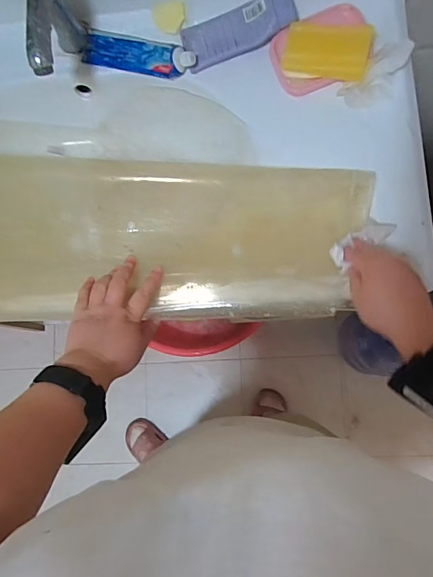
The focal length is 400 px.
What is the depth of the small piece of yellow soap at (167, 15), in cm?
57.7
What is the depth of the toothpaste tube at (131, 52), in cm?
57.9
